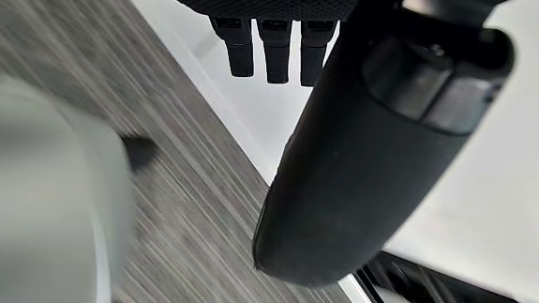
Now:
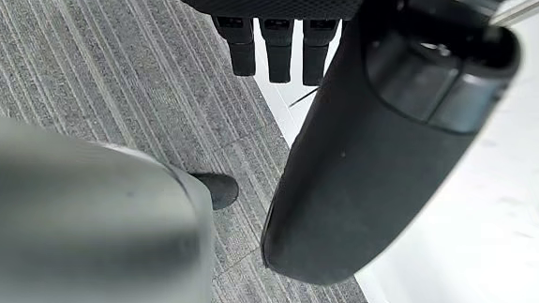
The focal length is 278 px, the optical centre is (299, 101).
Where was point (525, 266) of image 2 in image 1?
hidden
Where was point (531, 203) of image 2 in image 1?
hidden
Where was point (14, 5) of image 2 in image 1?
out of view
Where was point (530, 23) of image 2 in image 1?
out of view
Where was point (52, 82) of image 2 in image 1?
out of view
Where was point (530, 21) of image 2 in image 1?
out of view
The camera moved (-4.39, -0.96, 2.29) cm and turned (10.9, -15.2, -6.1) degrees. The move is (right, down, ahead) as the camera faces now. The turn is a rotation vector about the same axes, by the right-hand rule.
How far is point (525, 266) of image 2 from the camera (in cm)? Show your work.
Same point in image 1: hidden, so can't triangulate
Estimated depth: about 25.3 cm
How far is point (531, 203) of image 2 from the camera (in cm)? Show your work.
Same point in image 1: hidden, so can't triangulate
Estimated depth: about 22.4 cm
